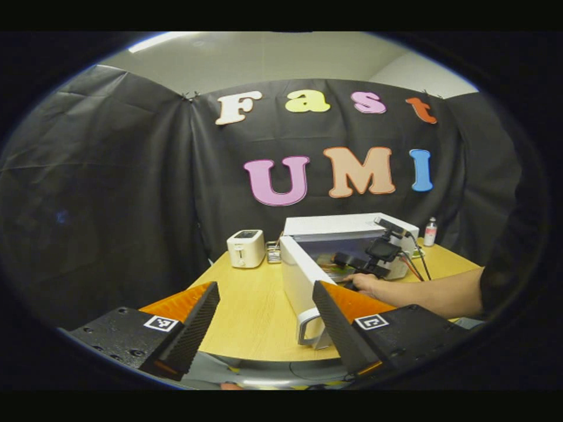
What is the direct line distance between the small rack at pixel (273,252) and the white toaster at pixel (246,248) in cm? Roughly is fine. About 18 centimeters
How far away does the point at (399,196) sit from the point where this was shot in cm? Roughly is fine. About 84 centimeters
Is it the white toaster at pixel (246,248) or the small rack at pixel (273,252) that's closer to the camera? The white toaster
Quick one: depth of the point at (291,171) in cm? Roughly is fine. About 86 centimeters
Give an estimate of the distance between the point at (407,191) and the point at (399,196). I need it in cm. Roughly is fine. About 7 centimeters
